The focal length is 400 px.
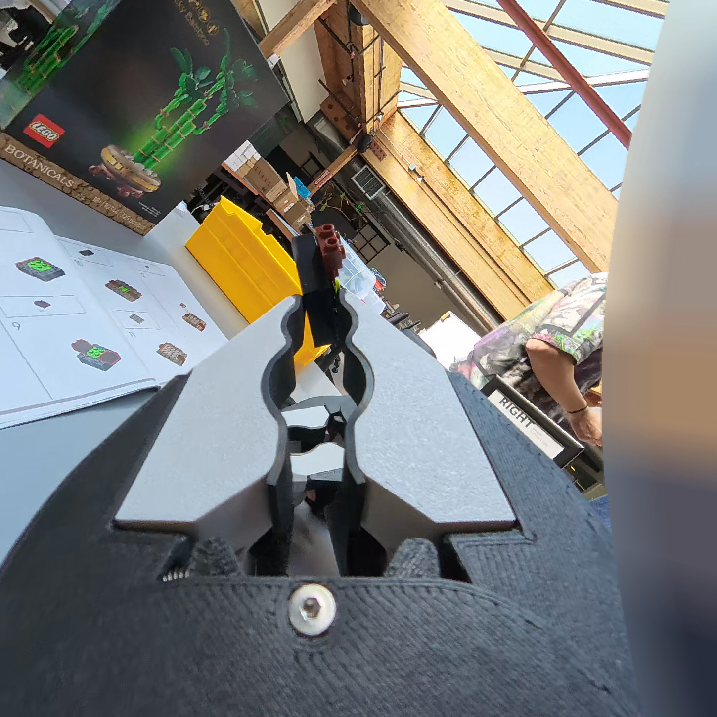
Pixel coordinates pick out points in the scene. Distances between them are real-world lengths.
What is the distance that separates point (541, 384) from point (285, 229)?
4.110 feet

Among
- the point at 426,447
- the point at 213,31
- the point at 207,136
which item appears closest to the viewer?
the point at 426,447

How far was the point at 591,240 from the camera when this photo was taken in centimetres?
434.5

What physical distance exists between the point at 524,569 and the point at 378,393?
0.135 ft

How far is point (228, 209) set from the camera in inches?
25.03

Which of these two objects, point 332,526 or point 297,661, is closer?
point 297,661

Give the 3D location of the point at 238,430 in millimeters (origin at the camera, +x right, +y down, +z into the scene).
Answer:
(-25, 14, 80)

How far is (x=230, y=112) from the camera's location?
434mm

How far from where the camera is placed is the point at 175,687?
0.147ft

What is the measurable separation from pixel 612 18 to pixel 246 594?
23.763ft

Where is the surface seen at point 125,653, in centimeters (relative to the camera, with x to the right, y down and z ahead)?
(-2.8, 3.4, 4.7)

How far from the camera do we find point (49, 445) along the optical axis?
0.202 meters

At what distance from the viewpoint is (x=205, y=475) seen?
0.071 m

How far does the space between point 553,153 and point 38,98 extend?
4.925 m

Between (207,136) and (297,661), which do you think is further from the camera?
(207,136)

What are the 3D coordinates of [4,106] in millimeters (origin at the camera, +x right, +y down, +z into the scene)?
(-327, -232, 323)

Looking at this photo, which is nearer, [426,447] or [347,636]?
[347,636]

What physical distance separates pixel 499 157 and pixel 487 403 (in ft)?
16.060

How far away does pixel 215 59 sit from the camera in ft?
1.240

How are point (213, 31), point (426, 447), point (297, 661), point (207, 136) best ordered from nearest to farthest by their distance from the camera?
point (297, 661) < point (426, 447) < point (213, 31) < point (207, 136)

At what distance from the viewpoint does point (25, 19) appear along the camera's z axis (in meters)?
2.093

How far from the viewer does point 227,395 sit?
0.087 meters

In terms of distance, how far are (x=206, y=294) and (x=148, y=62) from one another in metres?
0.286
